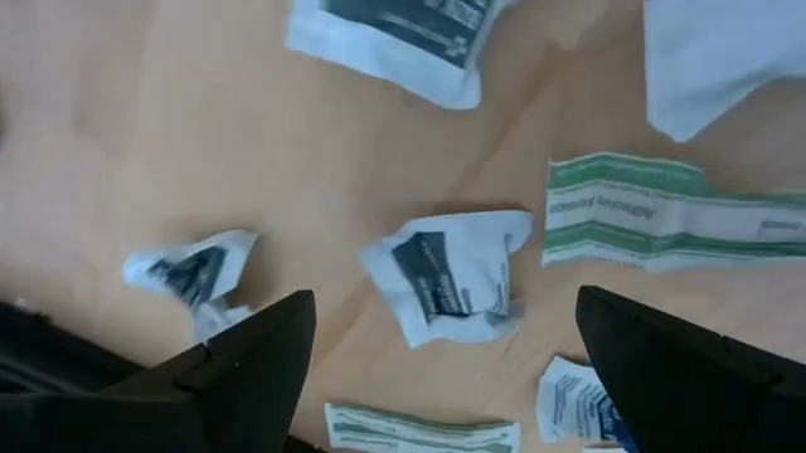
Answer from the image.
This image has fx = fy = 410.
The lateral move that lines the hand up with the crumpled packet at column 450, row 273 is 4 mm to the right.
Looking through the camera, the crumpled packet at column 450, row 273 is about 131 mm away.
